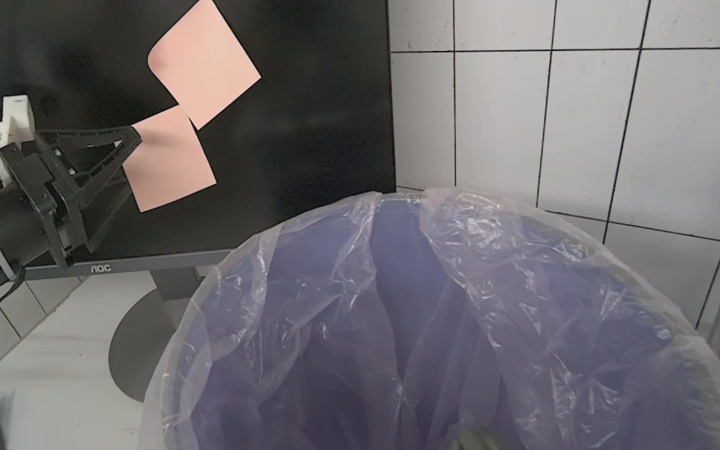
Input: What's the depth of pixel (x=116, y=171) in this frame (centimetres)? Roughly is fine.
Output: 31 cm.
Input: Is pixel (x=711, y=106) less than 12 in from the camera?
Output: No.
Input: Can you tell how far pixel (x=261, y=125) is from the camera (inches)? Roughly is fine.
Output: 16 in.
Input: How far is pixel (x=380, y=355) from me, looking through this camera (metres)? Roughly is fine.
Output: 0.40 m.
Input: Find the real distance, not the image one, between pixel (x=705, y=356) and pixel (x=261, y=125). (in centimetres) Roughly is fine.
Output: 30 cm.
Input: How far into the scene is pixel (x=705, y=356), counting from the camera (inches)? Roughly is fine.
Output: 10 in.
